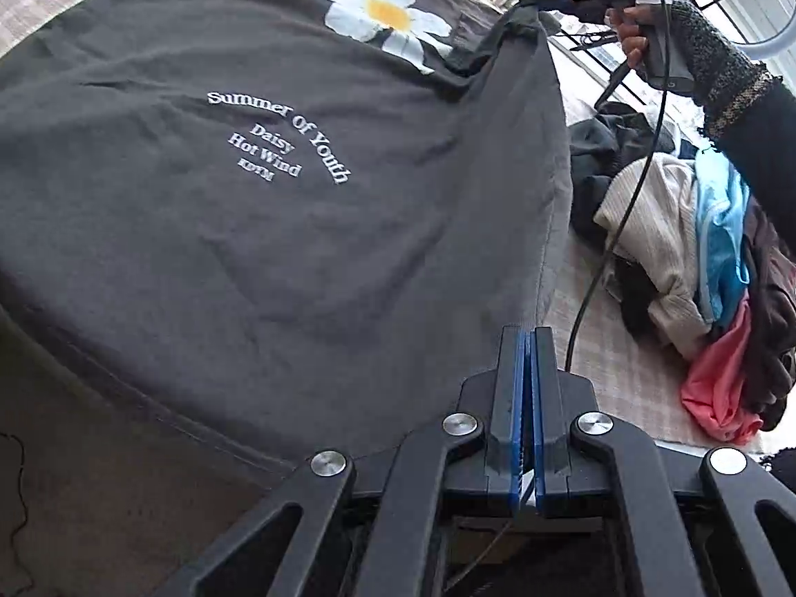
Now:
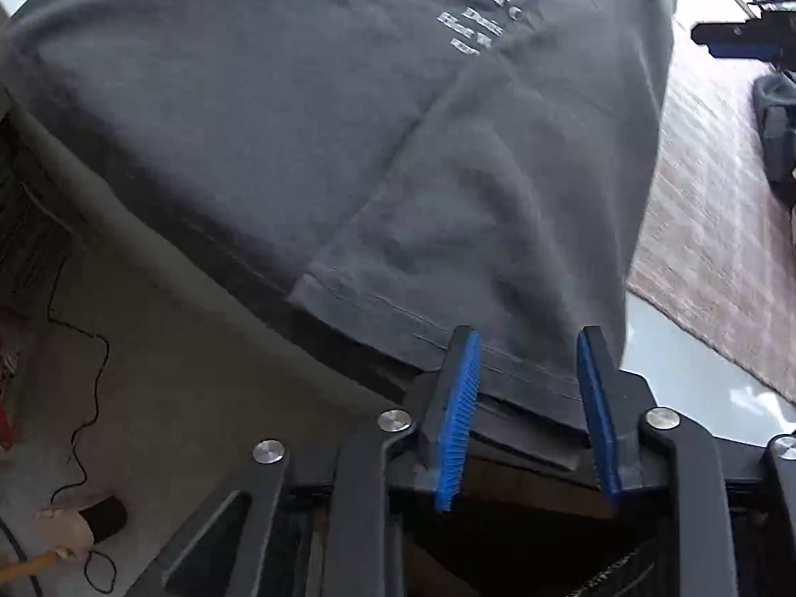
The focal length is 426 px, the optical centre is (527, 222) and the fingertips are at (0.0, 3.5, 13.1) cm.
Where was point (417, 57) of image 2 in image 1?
[209, 181]
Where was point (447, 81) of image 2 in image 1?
[237, 204]
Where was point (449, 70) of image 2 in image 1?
[238, 192]
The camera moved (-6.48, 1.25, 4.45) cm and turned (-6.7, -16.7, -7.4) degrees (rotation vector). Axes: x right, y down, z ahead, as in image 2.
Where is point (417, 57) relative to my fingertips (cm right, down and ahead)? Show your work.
Match in image 1: (209, 181)
Lens distortion: significant, but it mostly cancels in the depth
Without the rotation = (209, 181) rotated by (6.7, 16.7, 7.4) degrees = (376, 111)
Shift in y = 111 - 57 = 54 px
Pixels from centre = 111 - 222 = -111 px
Depth = (focal length * move down - pixels from centre * move ahead) / shift = (426 * 1.25 - (-111) * 4.45) / 54 = (532.5 - (-493.95)) / 54 = 1026.45 / 54 = 19.0 cm
Right of the camera ≈ -5.4 cm
Down from the camera ≈ -8.1 cm
Offset = (right, down, depth) - fingertips = (-5.4, -8.1, 19.0) - (0.0, 3.5, 13.1) = (-5.4, -11.6, 5.9) cm
Between the fingers? no
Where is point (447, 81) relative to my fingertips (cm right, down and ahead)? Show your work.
Match in image 1: (237, 204)
Lens distortion: too large to triangulate
Depth by eye ≈ 20.3 cm
Right of the camera ≈ -4.0 cm
Down from the camera ≈ -7.1 cm
Offset = (right, down, depth) - fingertips = (-4.0, -7.1, 20.3) - (0.0, 3.5, 13.1) = (-4.0, -10.6, 7.2) cm
Between the fingers? no
